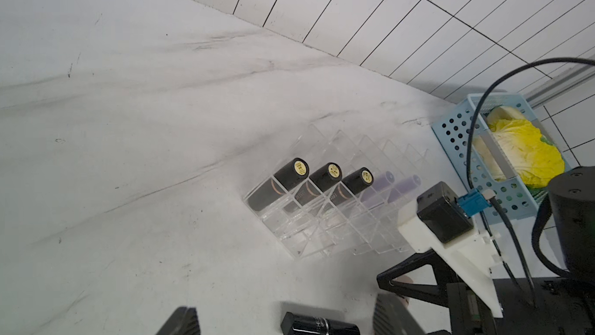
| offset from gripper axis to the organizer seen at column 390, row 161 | Right 0.18 meters, down 0.13 meters. |
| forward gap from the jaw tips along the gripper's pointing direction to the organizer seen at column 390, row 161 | 0.33 meters. |
